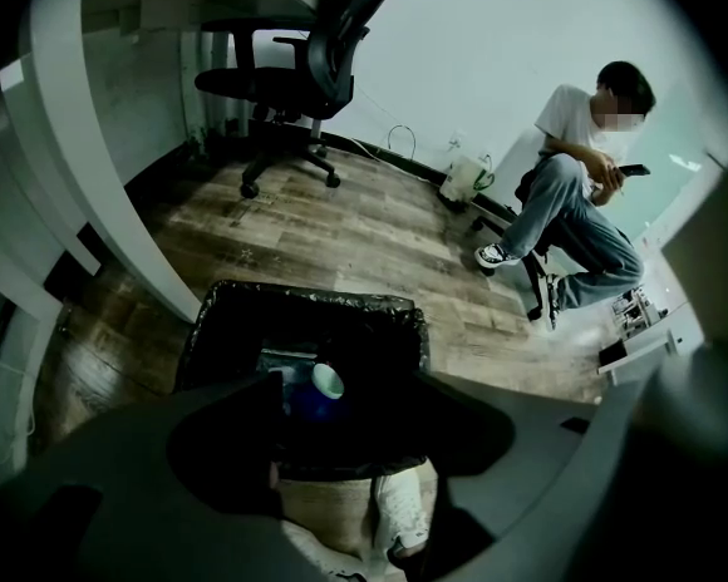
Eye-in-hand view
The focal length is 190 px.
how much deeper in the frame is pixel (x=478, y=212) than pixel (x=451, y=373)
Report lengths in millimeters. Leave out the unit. 776
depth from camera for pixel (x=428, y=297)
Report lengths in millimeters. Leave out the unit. 680
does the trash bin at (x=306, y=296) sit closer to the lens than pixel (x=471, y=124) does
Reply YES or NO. YES
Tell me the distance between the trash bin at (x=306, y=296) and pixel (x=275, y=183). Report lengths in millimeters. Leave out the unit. 799
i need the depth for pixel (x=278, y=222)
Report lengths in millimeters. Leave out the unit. 631
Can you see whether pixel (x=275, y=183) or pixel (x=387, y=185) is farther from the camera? pixel (x=387, y=185)
